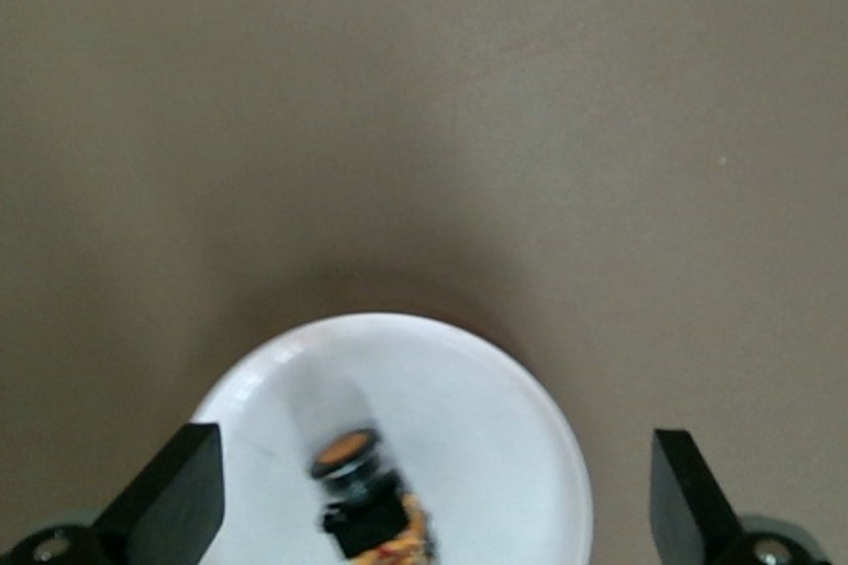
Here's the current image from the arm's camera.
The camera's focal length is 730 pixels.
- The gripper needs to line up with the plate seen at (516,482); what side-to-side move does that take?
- Estimate: 24 mm right.
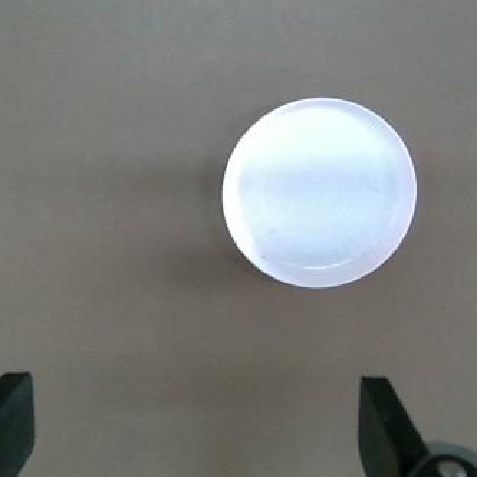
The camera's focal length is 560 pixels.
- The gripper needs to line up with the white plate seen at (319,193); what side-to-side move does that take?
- Estimate: 95 mm right.
